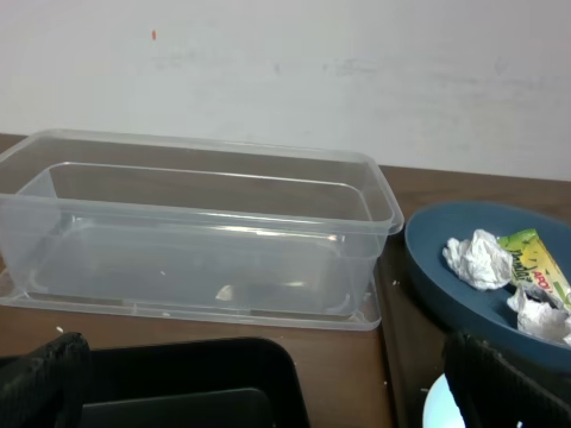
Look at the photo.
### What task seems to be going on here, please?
The robot seems to be sorting or clearing small pieces of rubbish on a table.

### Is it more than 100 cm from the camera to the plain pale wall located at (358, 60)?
No.

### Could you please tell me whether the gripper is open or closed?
It is open.

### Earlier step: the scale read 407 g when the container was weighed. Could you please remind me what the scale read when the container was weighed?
The scale read 407 g.

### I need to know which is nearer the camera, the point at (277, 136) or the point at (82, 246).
The point at (82, 246).

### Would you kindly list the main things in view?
Clear plastic container and lid, black tray, blue round dish, crumpled white pieces, green and yellow packet, white round object, table, pale wall.

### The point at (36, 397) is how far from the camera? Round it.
7 cm.

